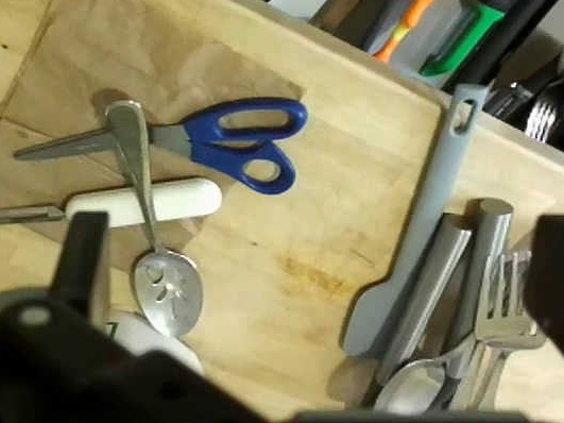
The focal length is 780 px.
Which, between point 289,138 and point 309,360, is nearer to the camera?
point 289,138

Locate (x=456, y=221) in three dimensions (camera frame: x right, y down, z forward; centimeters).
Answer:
(11.8, 0.6, 56.3)

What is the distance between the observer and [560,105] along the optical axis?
2.305ft

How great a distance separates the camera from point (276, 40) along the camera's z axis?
47.5cm

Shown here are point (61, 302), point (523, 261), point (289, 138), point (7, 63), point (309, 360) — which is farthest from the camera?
point (309, 360)

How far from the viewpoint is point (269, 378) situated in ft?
2.230

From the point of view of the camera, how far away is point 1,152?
1.715ft

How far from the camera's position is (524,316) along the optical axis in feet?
1.963

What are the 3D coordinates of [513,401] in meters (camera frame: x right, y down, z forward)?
(0.188, 0.156, 0.697)

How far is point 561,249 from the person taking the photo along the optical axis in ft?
0.511

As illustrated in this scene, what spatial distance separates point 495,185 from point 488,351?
0.149m

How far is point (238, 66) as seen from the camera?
1.588 ft

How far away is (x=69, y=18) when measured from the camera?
0.458 metres

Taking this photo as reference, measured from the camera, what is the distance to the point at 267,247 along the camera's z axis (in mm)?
583

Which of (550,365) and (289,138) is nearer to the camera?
(289,138)

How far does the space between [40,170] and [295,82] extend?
0.190 m

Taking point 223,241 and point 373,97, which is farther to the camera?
point 223,241

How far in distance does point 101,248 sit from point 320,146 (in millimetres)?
396

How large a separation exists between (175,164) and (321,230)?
11.8 centimetres

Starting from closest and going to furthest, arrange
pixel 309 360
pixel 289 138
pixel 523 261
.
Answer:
1. pixel 289 138
2. pixel 523 261
3. pixel 309 360

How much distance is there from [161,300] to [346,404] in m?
0.203

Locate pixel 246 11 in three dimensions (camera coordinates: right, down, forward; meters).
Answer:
(-0.021, -0.120, 0.462)

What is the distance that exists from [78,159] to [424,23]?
1.047ft
